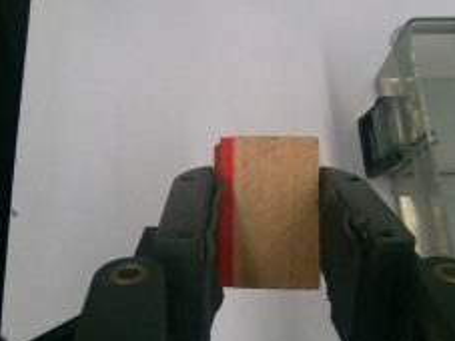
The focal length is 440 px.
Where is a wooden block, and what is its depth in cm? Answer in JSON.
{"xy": [267, 167], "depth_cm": 8.6}
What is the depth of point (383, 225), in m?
0.07
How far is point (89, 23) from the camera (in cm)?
21.2
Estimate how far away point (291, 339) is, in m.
0.17
